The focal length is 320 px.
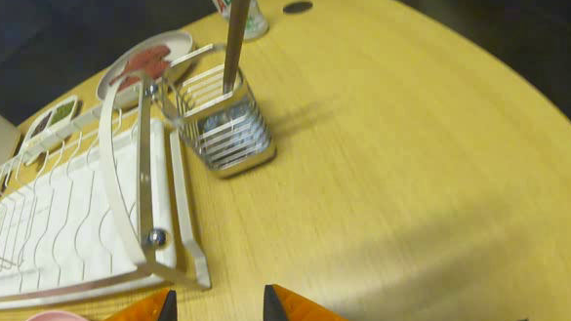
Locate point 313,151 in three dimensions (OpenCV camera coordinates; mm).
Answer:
(27, -9, 297)

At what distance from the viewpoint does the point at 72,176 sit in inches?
15.09

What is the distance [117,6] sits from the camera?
21.76 inches

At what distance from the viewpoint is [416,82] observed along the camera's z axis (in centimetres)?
32.0

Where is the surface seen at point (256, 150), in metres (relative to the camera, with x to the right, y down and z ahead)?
(-0.026, -0.010, 0.283)

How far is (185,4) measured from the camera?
60.1 centimetres

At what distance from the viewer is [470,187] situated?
23.0 cm

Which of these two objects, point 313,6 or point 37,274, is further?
point 313,6

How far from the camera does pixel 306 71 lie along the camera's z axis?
382 millimetres

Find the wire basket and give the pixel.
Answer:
(222, 120)

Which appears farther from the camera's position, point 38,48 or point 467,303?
point 38,48

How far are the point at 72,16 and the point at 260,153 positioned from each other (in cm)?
61.8

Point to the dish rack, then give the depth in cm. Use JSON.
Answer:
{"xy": [72, 214], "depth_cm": 33.0}

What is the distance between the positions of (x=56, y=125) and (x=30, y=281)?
38.2cm

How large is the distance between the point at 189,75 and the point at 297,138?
0.25 m

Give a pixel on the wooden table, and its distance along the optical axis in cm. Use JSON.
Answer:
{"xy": [413, 195], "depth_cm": 24.2}

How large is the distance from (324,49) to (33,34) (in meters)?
0.65

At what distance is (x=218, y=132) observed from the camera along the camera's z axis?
27.4 centimetres

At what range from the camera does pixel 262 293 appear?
0.722 ft

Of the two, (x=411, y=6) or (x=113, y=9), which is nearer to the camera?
(x=113, y=9)

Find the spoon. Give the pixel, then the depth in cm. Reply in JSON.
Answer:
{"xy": [233, 39], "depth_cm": 22.4}
